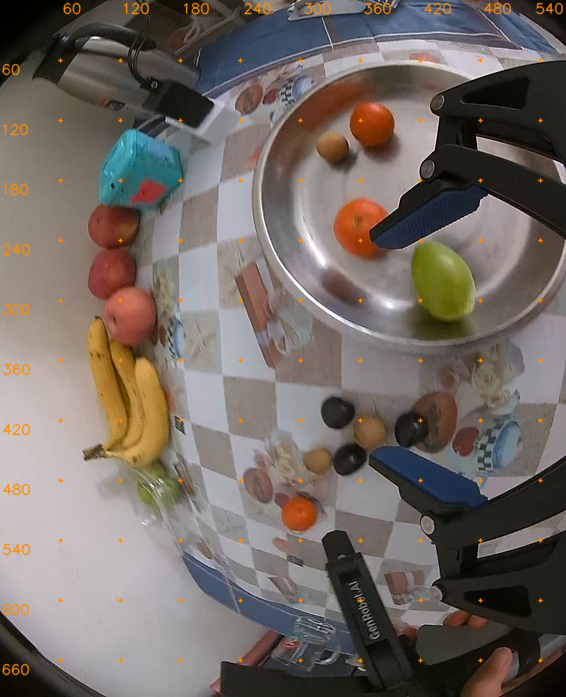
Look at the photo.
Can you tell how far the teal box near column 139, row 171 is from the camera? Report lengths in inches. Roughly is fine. 8 in
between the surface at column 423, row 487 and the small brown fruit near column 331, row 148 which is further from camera the small brown fruit near column 331, row 148
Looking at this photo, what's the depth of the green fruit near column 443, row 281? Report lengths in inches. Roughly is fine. 5 in
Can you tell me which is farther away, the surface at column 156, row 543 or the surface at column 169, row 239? the surface at column 156, row 543
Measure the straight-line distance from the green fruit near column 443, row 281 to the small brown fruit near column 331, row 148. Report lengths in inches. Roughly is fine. 5 in
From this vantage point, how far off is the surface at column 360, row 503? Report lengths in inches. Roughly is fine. 9 in
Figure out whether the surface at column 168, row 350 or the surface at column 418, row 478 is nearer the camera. the surface at column 418, row 478
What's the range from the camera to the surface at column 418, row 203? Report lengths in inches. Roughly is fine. 3 in
